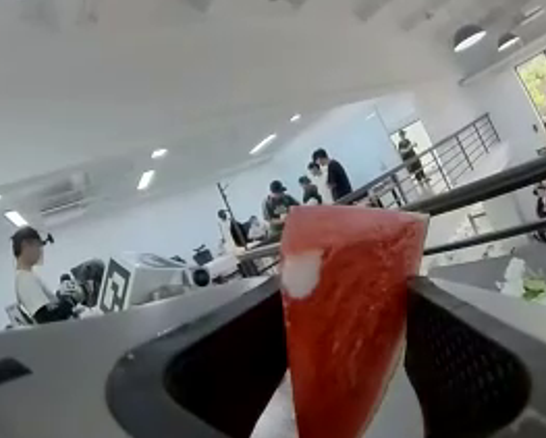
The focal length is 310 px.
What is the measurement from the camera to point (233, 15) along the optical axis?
3.203 metres

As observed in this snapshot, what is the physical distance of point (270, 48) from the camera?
11.186 feet

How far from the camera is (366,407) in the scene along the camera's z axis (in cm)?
10.0

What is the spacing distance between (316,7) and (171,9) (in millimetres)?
2047

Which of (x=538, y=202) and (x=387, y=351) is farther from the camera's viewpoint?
(x=538, y=202)

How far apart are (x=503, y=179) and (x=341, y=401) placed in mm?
1127

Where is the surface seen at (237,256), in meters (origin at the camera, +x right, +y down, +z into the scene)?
(-0.312, 0.332, 2.906)

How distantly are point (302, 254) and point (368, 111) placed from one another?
587.9 cm

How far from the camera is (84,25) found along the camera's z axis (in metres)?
2.331

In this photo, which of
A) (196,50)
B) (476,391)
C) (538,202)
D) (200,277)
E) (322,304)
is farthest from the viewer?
(538,202)

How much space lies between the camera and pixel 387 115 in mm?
5286

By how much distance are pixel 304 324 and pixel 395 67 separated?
552.9 centimetres

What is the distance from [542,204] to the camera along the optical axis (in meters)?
4.973

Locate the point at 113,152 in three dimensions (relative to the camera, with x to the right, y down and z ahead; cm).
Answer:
(-130.6, -47.8, 248.4)

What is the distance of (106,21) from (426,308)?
3.424 meters

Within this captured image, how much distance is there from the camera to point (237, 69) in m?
3.168

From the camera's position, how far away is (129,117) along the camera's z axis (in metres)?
2.575

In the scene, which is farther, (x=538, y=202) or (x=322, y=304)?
(x=538, y=202)

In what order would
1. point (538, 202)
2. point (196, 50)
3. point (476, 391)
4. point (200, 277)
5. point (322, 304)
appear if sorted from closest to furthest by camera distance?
point (476, 391), point (322, 304), point (200, 277), point (196, 50), point (538, 202)

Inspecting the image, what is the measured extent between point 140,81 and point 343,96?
2631 mm

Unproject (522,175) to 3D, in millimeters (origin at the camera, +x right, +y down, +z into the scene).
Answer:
(822, -104, 839)

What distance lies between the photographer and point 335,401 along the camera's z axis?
0.314ft
